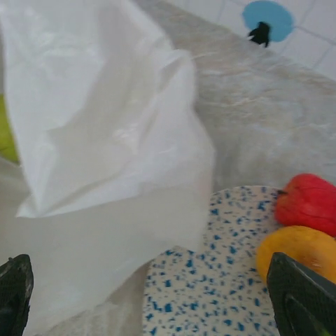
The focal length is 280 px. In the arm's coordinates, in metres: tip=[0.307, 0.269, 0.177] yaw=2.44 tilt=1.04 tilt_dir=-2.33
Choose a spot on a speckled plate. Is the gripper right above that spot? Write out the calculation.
Speckled plate: at (213, 280)
Where the gripper would land: (133, 315)
Offset right in the image: about 0.073 m
Offset up in the image: about 0.029 m
Image right, in the arm's axes = (cos(yaw), sin(yaw)) = (cos(2.44), sin(2.44)) = (-0.764, 0.645)
Image up, in the arm's axes = (-sin(yaw), cos(yaw)) = (-0.645, -0.764)
Move = offset right * image right + offset up * image up = 0.073 * (-0.764, 0.645) + 0.029 * (-0.645, -0.764) = (-0.074, 0.025) m
Goal = tip + move = (0.307, 0.269) + (-0.074, 0.025) = (0.233, 0.294) m
Distance to move = sqrt((-0.074)^2 + 0.025^2) = 0.078 m
Lined up (within 0.02 m)? 0.078 >= 0.02, so no
